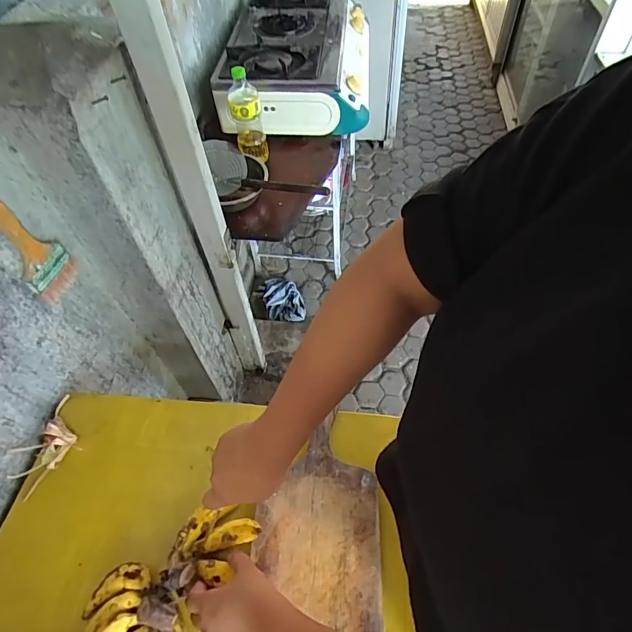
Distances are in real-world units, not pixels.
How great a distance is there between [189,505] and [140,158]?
0.58 meters

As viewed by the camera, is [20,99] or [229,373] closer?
[20,99]

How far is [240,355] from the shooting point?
1454 millimetres

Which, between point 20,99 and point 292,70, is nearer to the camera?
point 20,99

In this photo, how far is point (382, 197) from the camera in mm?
2340

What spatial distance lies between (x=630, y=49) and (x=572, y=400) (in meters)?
1.98

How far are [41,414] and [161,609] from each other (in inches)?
15.77

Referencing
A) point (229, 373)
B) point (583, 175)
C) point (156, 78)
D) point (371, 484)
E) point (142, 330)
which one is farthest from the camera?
point (229, 373)

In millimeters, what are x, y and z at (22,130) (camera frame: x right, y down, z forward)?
(-405, -257, 579)

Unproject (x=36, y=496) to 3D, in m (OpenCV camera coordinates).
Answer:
(-0.414, 0.267, 0.640)

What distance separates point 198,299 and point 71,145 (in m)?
0.52

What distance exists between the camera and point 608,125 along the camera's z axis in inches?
7.87

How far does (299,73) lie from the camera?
1.16m

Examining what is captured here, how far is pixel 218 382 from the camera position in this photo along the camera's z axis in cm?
129.7

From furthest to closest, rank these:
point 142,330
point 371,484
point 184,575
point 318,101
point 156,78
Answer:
1. point 318,101
2. point 142,330
3. point 156,78
4. point 371,484
5. point 184,575

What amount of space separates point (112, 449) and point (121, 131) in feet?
1.68

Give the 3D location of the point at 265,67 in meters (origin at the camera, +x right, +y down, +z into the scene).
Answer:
(-0.142, -0.711, 1.167)

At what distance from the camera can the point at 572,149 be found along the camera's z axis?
8.40 inches

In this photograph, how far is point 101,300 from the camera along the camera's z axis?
853 millimetres

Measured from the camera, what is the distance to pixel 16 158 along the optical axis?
2.027 ft

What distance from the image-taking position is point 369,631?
1.639 ft

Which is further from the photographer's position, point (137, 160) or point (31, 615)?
point (137, 160)

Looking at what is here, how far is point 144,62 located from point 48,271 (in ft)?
1.22
